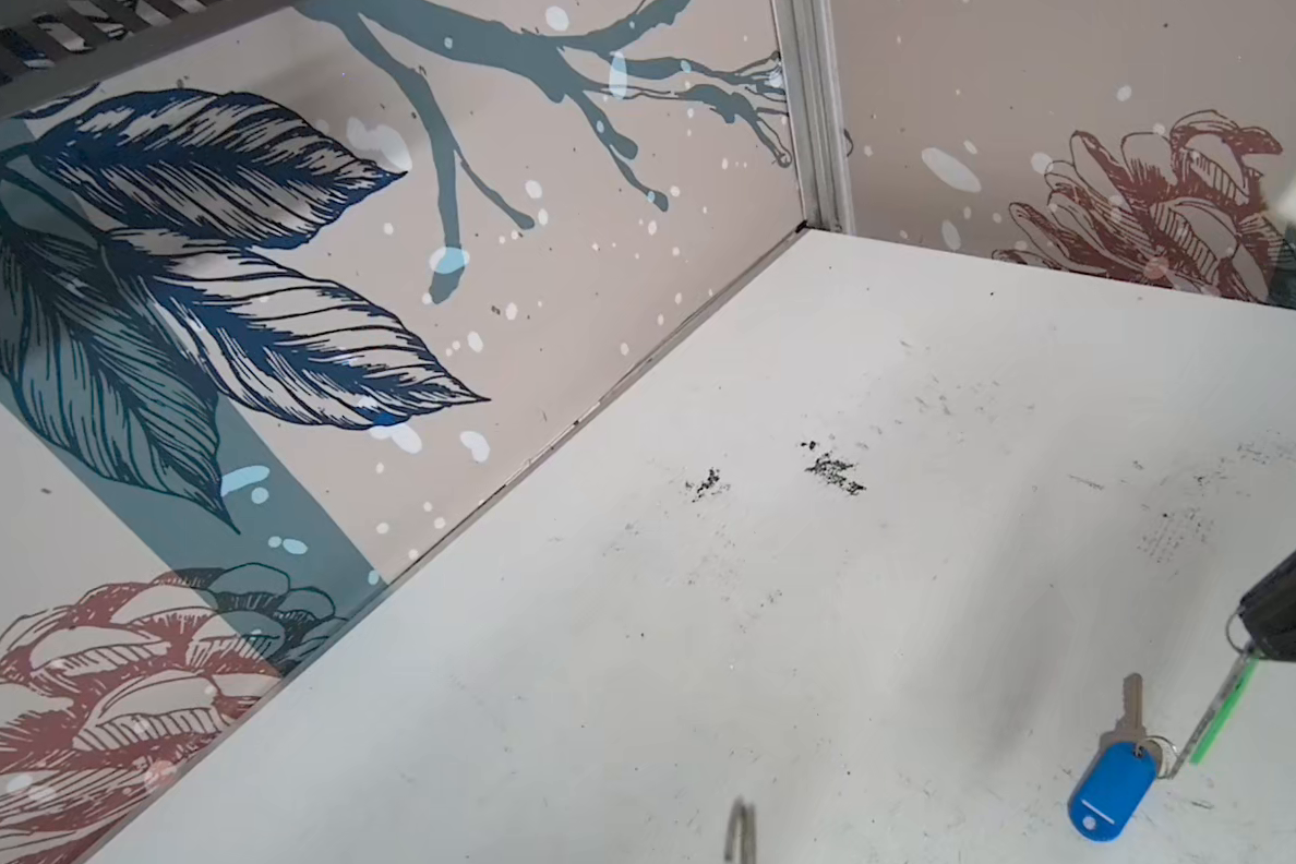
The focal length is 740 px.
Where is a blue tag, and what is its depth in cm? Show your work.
Location: (1126, 770)
Edge pixels: (1083, 835), (1142, 744)
Apparent size = sqrt((1142 - 1083)^2 + (835 - 744)^2) = 108 px
Actual size ≈ 4.9 cm
Distance = focal length * actual size / apparent size = 740 * 4.9 / 108 = 33.6 cm
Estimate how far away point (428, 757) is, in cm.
42.4
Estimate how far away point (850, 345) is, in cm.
61.7
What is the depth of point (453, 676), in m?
0.461
